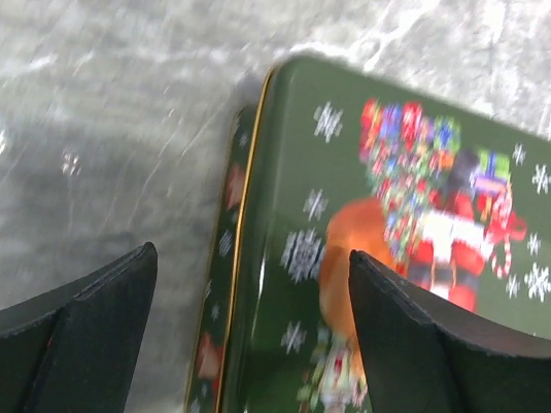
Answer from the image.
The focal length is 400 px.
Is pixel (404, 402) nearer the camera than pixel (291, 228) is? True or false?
true

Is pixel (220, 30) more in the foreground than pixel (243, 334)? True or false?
false

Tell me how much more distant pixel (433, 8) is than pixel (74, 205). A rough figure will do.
107 mm

